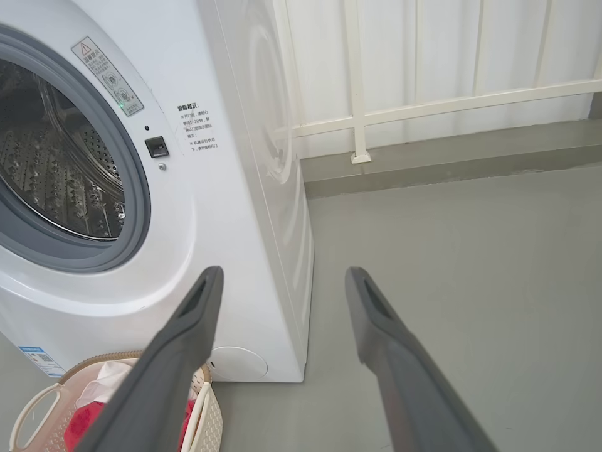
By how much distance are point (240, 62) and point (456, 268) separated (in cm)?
69.0

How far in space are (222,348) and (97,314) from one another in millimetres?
223

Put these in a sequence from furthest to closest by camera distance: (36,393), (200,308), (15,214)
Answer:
(36,393) > (15,214) > (200,308)

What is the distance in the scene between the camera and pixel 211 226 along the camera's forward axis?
0.377m

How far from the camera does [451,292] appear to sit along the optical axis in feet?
2.376

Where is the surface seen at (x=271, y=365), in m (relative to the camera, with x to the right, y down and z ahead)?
(-0.052, 0.247, 0.526)

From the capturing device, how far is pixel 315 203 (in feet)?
3.925

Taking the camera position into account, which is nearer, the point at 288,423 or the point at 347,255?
the point at 288,423

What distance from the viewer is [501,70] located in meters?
1.149

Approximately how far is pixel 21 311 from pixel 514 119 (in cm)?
161.6

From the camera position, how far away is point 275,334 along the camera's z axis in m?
0.481

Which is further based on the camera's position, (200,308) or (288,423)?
(288,423)

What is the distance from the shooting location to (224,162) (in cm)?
33.5

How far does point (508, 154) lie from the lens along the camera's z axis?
1.103 metres

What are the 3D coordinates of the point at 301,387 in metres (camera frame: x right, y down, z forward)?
(0.000, 0.309, 0.570)

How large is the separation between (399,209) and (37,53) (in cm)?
97.9

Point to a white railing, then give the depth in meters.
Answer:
[469,102], 1.151 meters

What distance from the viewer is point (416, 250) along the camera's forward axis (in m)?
0.867
